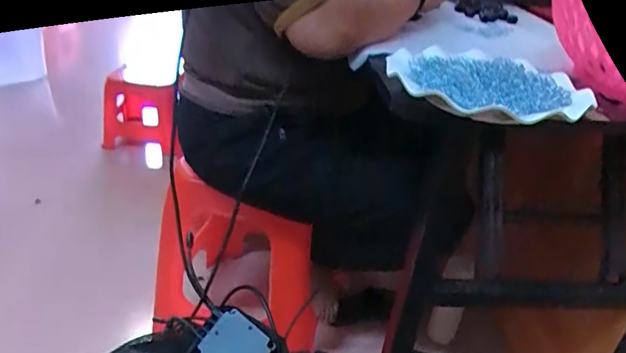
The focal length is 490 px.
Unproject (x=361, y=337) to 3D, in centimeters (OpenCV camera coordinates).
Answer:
(11.2, 36.9, 111.8)

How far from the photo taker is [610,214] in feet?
2.049

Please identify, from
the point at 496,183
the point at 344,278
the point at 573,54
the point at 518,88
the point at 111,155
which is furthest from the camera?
the point at 111,155

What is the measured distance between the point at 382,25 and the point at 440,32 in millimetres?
83

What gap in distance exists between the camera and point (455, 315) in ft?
3.910

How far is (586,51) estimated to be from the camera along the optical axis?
50.9cm

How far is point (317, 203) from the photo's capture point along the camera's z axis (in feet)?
2.687

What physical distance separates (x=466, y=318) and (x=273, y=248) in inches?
22.53

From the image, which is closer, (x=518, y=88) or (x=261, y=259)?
(x=518, y=88)

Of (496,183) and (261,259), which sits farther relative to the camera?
(261,259)

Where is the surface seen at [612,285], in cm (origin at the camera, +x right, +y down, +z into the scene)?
(39.2, 14.2, 63.6)

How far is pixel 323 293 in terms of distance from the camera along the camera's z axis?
0.947 metres

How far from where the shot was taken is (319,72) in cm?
66.8

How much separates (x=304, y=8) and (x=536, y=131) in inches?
12.36

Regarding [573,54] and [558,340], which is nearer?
[573,54]

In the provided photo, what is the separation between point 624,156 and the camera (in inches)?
23.48

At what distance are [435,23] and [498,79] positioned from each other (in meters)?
0.254

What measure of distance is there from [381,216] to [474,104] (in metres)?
0.435

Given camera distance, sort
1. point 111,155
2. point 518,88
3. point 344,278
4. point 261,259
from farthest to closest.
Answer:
1. point 111,155
2. point 261,259
3. point 344,278
4. point 518,88

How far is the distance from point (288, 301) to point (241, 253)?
0.479m

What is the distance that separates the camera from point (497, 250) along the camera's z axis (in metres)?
0.601

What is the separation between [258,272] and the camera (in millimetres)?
1467

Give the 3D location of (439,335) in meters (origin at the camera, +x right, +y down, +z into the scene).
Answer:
(0.315, 0.396, 1.216)
